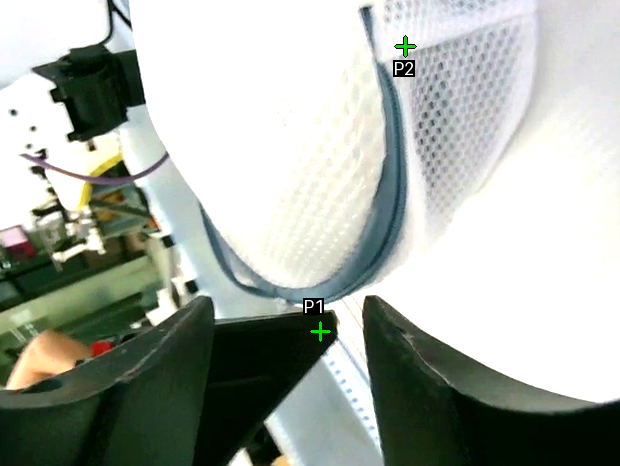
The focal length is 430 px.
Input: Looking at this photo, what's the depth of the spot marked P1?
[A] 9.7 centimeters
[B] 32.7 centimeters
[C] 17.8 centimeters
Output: C
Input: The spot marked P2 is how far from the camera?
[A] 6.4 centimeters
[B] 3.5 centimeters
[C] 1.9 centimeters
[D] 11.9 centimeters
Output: D
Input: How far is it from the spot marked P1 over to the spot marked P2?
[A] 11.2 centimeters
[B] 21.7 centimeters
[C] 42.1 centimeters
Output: A
